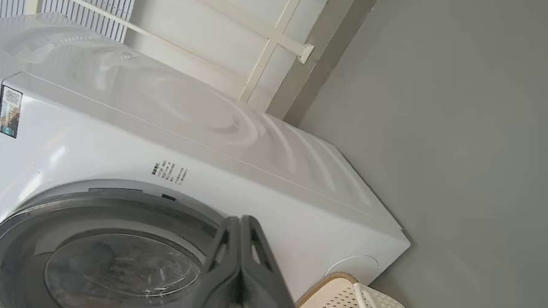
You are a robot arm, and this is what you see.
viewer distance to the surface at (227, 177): 41 cm
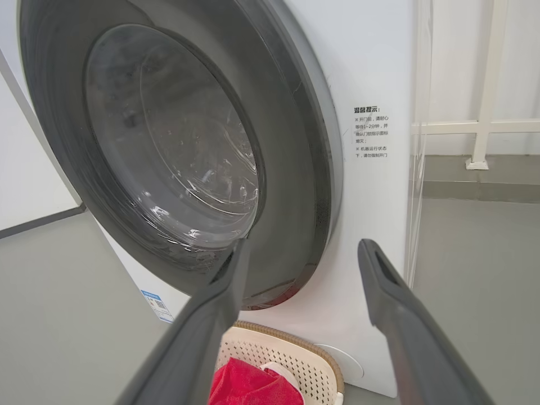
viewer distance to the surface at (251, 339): 49 cm
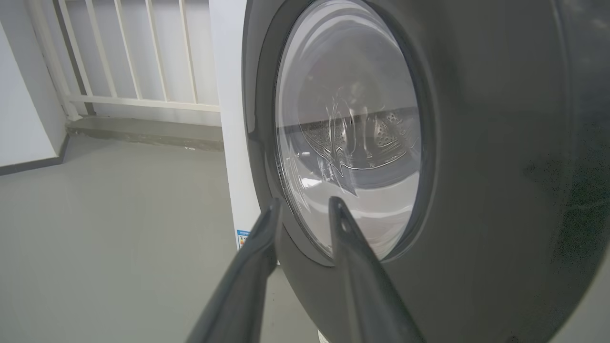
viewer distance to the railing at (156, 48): 106 cm
